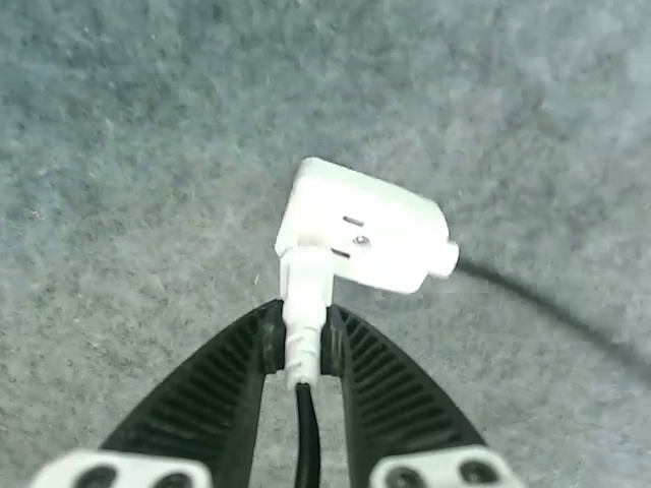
Compute the depth difference, point (256, 224) minus point (245, 416). (in cm) Leave out the unit. 6.9
Distance from point (199, 281) to point (361, 280) (cm)? Leave out the unit. 6.8
Between point (70, 340) and point (52, 48), how far is it (cm)? Leave out the unit. 11.7
From the camera, how far is point (199, 281) (cm)? Leave out the unit. 17.5
If I'm looking through this camera, how far away is point (60, 32) (cm)? Leave out the unit. 13.6
